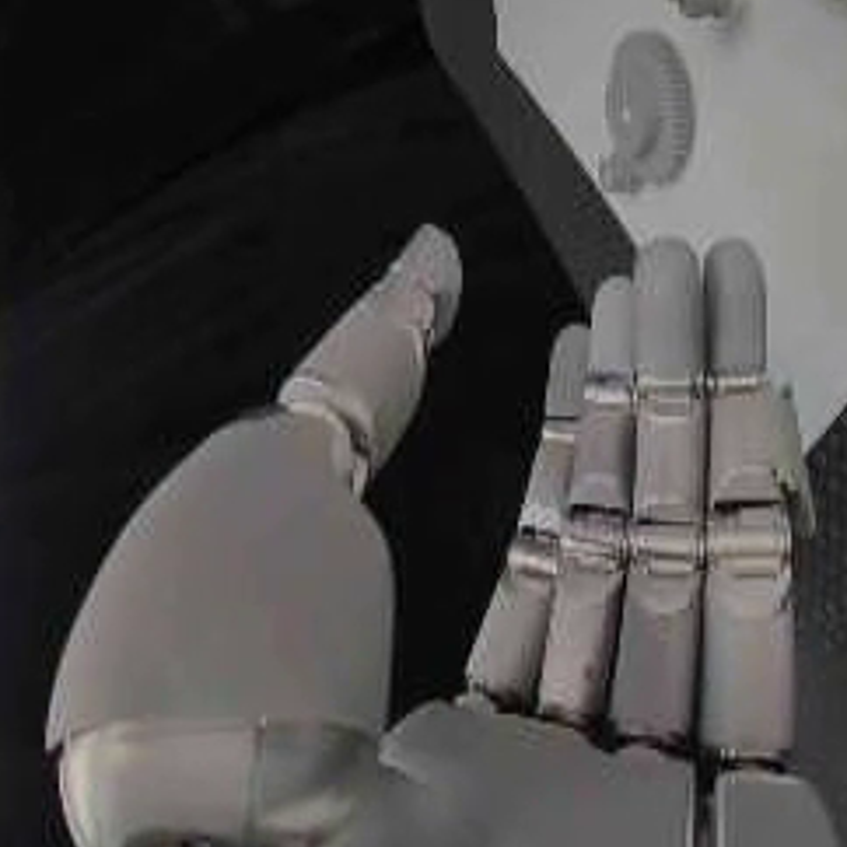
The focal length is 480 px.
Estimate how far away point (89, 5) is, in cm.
71.4
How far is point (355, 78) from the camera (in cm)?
118.0
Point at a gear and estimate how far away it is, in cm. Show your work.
Location: (645, 110)
Opposite edges: (643, 189), (656, 32)
Apparent size = sqrt((656 - 643)**2 + (189 - 32)**2) = 158 px
Actual size ~ 6.5 cm
Depth = focal length * actual size / apparent size = 480 * 6.5 / 158 = 19.7 cm
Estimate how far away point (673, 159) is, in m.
0.196
